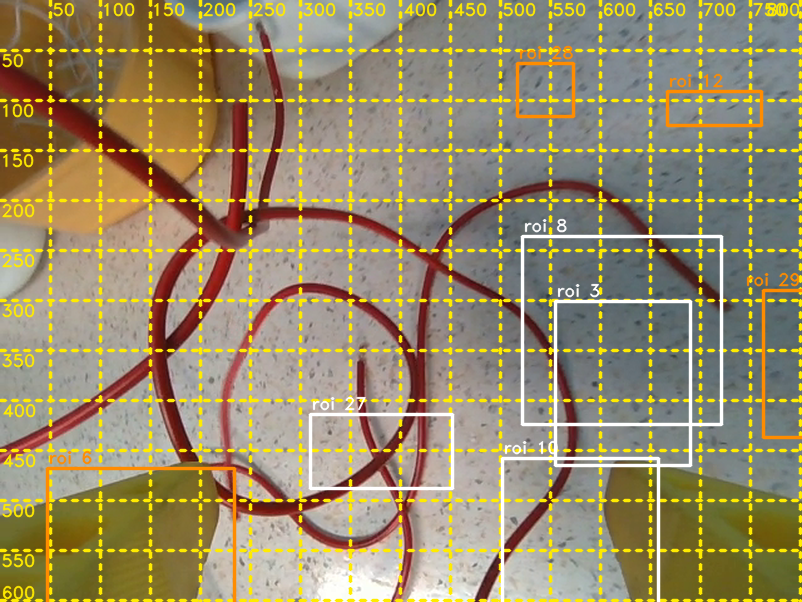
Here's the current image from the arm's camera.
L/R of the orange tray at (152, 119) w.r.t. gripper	left
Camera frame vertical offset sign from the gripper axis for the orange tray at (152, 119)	up
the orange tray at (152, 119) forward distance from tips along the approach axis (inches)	7.0
